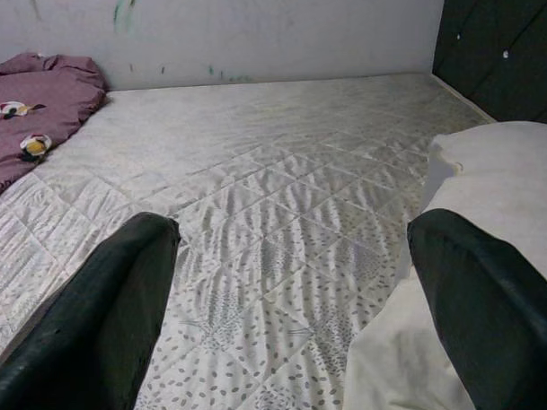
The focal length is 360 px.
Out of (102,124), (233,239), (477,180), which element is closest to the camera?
(477,180)

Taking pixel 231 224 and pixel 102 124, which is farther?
pixel 102 124

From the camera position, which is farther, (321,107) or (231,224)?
(321,107)

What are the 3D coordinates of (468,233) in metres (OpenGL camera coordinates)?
(0.044, -0.006, -0.082)

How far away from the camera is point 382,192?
2.375 ft

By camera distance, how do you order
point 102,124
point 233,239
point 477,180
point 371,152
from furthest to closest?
point 102,124 → point 371,152 → point 233,239 → point 477,180

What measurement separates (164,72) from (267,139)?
23.77 inches

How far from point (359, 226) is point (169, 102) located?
81.5cm

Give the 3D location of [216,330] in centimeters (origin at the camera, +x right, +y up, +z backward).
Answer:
(-7.5, -16.5, -48.1)

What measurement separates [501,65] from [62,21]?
52.33 inches

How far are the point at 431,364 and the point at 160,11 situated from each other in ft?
4.146

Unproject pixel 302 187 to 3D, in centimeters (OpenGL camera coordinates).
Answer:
(5.8, 3.5, -74.7)

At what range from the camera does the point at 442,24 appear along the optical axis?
3.885ft

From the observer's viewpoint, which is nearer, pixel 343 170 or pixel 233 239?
pixel 233 239

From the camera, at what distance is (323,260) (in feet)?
1.894

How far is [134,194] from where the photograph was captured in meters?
0.758

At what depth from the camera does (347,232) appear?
0.630 m

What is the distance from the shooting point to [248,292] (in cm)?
52.9

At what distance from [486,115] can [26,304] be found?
1101 mm

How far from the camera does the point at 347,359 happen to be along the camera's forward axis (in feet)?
1.382

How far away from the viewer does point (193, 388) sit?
42.1 cm

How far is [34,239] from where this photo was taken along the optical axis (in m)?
0.655

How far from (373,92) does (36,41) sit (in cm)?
114.3
